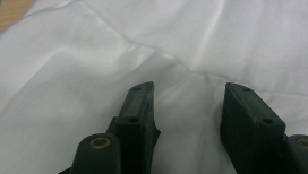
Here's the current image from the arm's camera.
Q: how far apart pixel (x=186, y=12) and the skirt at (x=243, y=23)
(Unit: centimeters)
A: 3.2 cm.
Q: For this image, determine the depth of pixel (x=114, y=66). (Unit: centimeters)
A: 12.2 cm.
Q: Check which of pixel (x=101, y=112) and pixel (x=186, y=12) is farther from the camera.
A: Pixel (x=186, y=12).
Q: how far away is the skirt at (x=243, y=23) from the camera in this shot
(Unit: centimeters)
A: 13.2 cm.
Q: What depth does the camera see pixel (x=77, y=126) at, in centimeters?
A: 10.8 cm.
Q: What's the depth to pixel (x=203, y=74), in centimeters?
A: 11.8 cm.
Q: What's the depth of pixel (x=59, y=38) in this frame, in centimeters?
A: 12.9 cm.
